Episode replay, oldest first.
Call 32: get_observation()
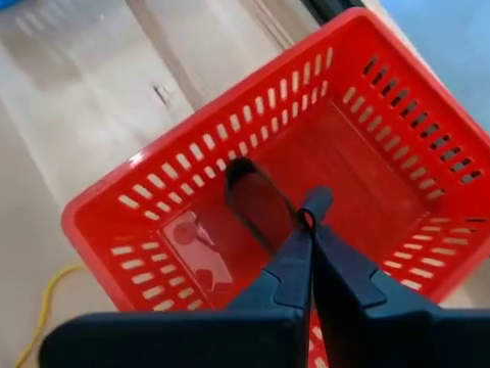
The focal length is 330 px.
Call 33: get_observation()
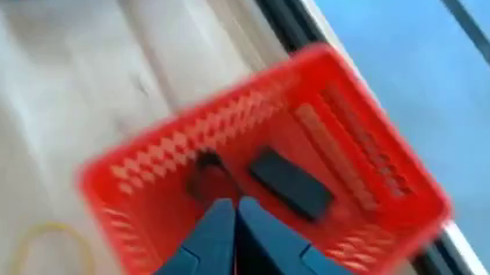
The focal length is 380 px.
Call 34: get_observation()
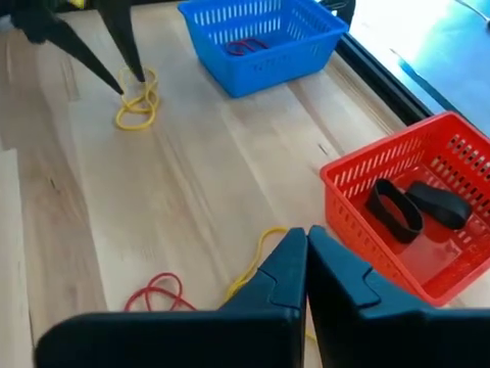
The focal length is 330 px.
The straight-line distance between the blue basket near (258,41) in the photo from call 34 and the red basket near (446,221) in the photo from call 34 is 11.9 in.
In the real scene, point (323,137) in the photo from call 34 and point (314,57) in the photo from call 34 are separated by 3.9 in, point to point.
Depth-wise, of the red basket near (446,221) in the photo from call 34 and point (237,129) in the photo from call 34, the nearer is the red basket near (446,221) in the photo from call 34.
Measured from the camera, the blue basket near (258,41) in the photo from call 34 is 16.4 in away.
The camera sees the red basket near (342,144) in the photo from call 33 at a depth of 9.1 in.
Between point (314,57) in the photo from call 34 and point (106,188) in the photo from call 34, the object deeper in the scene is point (314,57) in the photo from call 34.
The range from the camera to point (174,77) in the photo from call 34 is 14.7 in.
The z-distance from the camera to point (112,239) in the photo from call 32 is 5.4 in.
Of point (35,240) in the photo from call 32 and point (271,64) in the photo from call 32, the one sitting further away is point (35,240) in the photo from call 32.
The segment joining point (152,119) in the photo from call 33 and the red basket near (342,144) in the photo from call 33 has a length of 4.6 in.
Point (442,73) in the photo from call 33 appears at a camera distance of 46.6 in.
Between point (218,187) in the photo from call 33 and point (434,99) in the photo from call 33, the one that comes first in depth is point (218,187) in the photo from call 33.
